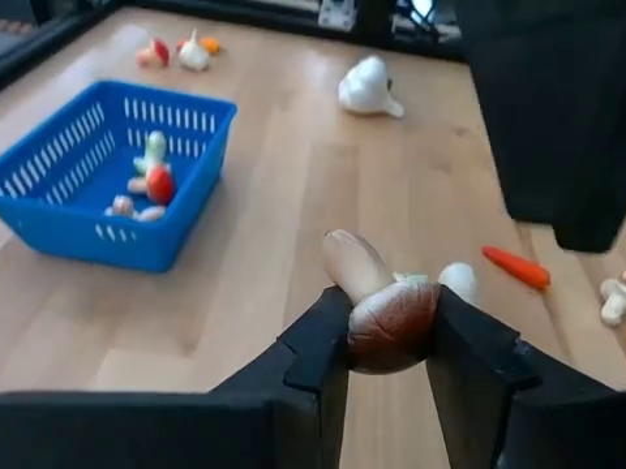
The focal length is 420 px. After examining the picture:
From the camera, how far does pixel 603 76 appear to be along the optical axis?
2.54 inches

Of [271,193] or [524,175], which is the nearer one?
[524,175]

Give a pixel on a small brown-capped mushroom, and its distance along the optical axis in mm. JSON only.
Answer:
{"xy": [384, 327], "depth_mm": 87}

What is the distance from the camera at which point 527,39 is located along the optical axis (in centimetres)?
7.1

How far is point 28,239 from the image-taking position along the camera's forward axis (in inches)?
10.81

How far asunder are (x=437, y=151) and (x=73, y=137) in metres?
0.325

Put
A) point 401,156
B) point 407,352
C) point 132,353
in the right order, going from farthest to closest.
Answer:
point 401,156 > point 132,353 > point 407,352

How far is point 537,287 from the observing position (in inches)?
12.05

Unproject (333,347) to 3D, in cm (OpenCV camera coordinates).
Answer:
(0.4, 1.9, 7.2)

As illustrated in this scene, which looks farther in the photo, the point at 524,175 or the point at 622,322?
the point at 622,322

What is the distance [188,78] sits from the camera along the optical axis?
1.601ft

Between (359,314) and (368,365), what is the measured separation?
0.035ft

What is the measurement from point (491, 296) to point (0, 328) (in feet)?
1.005

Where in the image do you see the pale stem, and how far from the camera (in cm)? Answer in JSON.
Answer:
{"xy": [356, 262], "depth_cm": 10.2}

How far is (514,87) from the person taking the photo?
0.074 m

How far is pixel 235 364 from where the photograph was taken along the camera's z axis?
0.800 feet

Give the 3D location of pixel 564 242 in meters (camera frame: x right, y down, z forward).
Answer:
(0.062, 0.002, 0.100)

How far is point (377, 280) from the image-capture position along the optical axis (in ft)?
0.322

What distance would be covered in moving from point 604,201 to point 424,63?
58.1 cm
